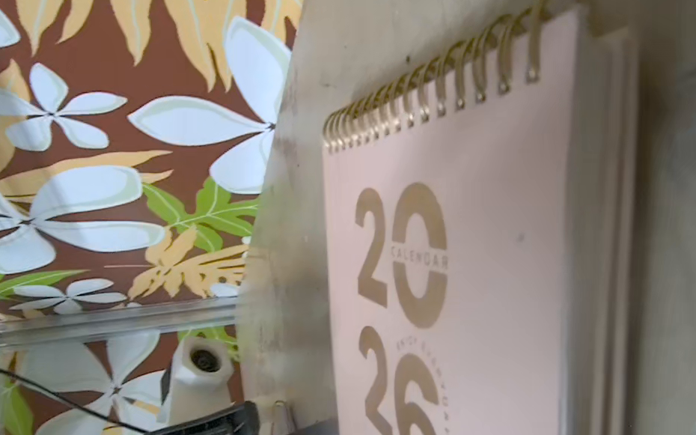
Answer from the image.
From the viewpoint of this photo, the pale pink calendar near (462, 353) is 12.1 centimeters away.
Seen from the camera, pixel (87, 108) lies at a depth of 39.8 centimeters.
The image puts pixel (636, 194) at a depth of 9.0 centimeters.
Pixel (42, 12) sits 32.0 centimeters from the camera.
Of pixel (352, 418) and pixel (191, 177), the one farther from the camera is pixel (191, 177).
